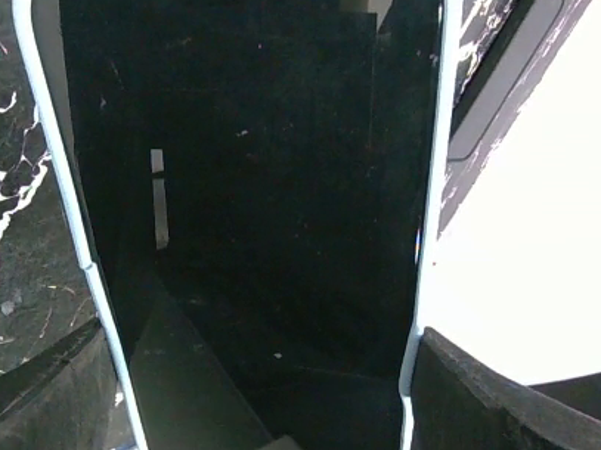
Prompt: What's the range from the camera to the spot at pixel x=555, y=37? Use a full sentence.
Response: The depth of the spot at pixel x=555, y=37 is 577 mm.

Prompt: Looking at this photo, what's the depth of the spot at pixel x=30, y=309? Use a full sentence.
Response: The depth at the spot at pixel x=30, y=309 is 223 mm.

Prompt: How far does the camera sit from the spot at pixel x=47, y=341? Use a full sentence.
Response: From the lens, the spot at pixel x=47, y=341 is about 243 mm away.

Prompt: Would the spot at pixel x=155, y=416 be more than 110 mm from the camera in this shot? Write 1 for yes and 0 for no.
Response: 1

